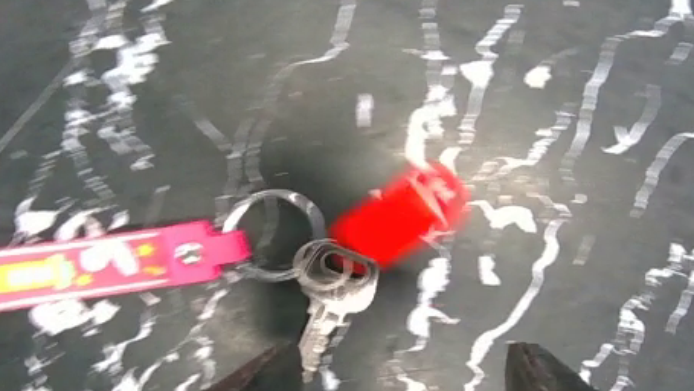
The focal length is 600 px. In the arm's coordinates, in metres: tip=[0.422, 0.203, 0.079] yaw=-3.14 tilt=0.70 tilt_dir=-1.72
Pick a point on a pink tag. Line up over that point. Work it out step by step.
Pink tag: pixel (12, 278)
Spot straight below the gripper: (384, 300)
Gap right in the picture ≈ -0.115 m
Gap up in the picture ≈ 0.011 m
Picture right, in the arm's axes = (cos(yaw), sin(yaw)) = (cos(-3.14), sin(-3.14)) = (-1.000, -0.002)
Picture up, in the arm's axes = (-sin(yaw), cos(yaw)) = (0.002, -1.000)
Move = gap right · picture right + gap up · picture up = -0.115 · (-1.000, -0.002) + 0.011 · (0.002, -1.000) = (0.115, -0.011) m
New position = tip + move = (0.422, 0.203) + (0.115, -0.011) = (0.537, 0.192) m
Distance to move = √(0.115² + (-0.011)²) = 0.116 m
Lined up before moving (within 0.02 m)? 0.116 ≥ 0.02, so no
